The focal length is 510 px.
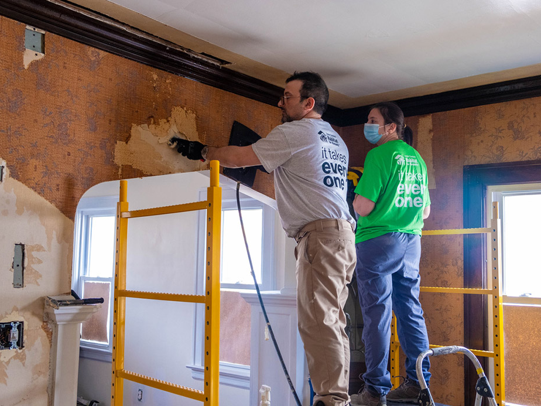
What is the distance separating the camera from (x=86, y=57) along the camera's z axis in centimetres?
244

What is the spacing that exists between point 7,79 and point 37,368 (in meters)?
1.23

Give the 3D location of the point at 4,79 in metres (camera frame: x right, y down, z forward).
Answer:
(-1.11, -0.52, 2.15)

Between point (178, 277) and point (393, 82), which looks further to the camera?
point (178, 277)

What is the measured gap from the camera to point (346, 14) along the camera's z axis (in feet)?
7.98

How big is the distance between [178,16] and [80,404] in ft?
14.4

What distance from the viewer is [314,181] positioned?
2.29m

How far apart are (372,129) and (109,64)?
1.47 meters

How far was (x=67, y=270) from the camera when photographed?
2.33 m

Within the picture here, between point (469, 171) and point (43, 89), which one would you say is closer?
point (43, 89)

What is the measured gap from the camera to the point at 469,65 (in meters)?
3.12

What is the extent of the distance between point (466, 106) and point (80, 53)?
2.56 metres

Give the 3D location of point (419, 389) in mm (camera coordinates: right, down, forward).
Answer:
(817, 1020, 2812)

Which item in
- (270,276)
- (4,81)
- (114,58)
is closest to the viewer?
(4,81)

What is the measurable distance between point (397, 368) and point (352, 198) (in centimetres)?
119

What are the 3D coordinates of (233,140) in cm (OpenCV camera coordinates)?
(-22, -38, 312)

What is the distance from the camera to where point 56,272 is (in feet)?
7.51

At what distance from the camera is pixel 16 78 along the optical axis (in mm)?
2189

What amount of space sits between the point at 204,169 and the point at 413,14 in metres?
1.37

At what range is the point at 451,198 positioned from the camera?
3.66 m

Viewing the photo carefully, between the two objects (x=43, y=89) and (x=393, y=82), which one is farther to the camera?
(x=393, y=82)

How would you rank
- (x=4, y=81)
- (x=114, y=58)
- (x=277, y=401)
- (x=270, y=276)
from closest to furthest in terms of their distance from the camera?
1. (x=4, y=81)
2. (x=114, y=58)
3. (x=277, y=401)
4. (x=270, y=276)

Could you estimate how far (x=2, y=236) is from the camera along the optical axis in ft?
6.98
